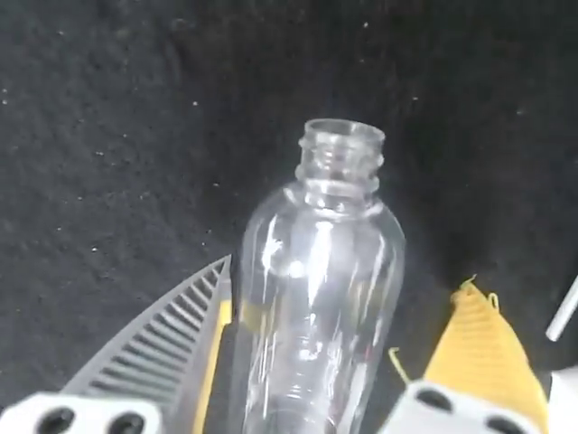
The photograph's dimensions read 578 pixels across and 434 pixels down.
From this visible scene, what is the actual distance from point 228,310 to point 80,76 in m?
0.081

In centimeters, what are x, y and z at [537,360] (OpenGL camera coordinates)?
(8.8, -5.0, -13.8)

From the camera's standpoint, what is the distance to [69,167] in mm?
132

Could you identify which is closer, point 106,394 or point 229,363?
point 106,394

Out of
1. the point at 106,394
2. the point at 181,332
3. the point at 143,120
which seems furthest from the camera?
the point at 143,120

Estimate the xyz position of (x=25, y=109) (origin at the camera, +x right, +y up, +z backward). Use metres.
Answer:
(-0.078, 0.031, -0.127)

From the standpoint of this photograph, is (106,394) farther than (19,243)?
No

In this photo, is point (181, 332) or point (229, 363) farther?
point (229, 363)

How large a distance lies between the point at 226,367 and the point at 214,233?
5.2cm

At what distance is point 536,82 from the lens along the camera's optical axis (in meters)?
0.108

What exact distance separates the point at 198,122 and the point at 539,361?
137 millimetres

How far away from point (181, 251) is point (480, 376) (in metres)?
0.095

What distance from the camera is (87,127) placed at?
0.415 ft

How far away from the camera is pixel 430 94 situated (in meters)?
0.112

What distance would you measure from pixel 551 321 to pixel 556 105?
6.9cm

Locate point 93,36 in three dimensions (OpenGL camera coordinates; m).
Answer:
(-0.052, 0.049, -0.116)

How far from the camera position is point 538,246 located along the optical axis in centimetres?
12.4

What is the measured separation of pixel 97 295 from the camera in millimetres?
151

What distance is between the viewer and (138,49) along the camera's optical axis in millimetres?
116

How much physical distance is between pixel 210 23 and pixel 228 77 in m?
0.014

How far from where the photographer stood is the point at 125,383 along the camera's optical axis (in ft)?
0.265

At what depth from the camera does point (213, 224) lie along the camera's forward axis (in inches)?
5.27

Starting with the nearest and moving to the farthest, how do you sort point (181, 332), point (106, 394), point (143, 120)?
1. point (106, 394)
2. point (181, 332)
3. point (143, 120)
